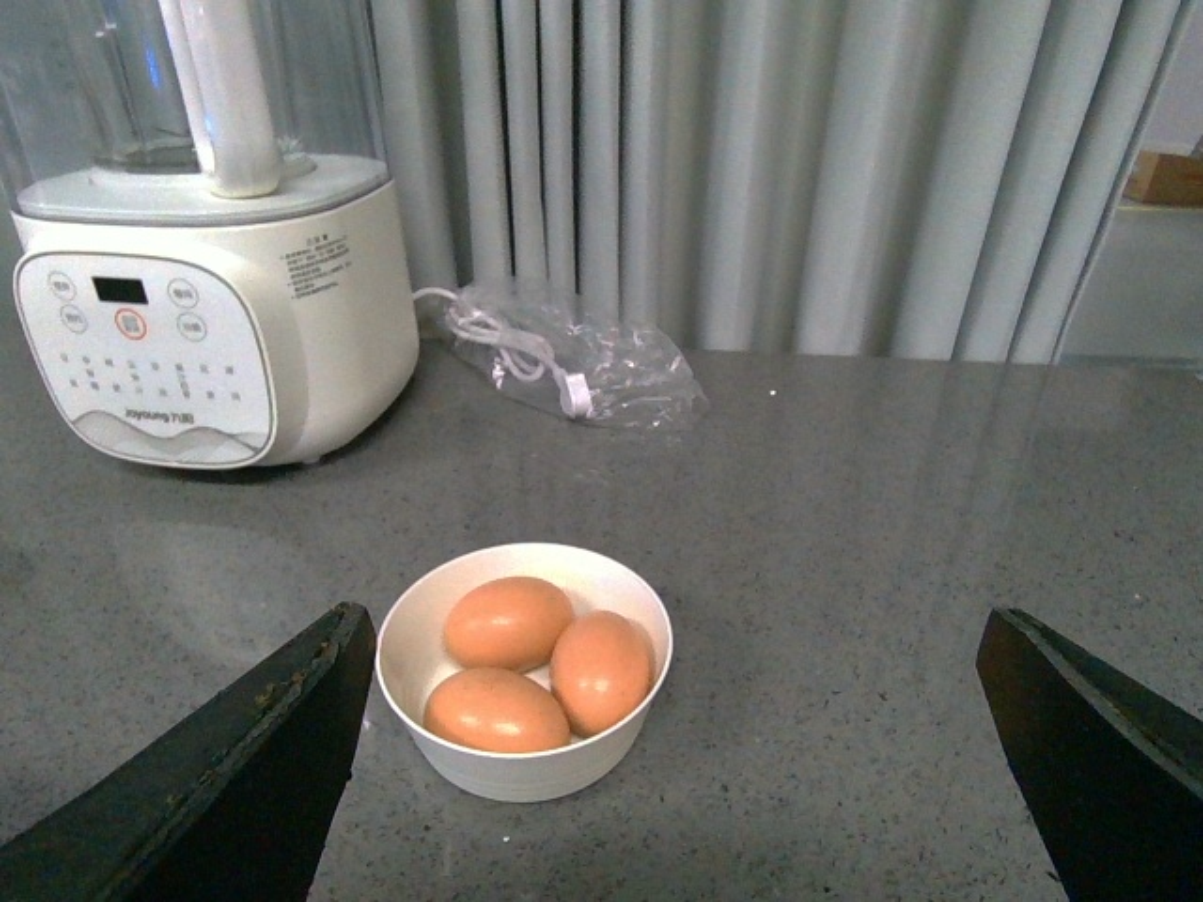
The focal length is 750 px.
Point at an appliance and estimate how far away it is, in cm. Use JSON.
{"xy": [211, 280], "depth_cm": 40.0}
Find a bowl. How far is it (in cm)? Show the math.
Position in the image: (410, 656)
Edge pixels: (395, 603), (642, 727)
Span in the image = √((642 - 395)² + (727 - 603)²) = 276 px
True span ≈ 11.6 cm
Depth = focal length · true span / span in the image = 750 · 11.6 / 276 = 31.5 cm
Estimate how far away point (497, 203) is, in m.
0.654
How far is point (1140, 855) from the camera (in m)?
0.074
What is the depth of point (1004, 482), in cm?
50.5
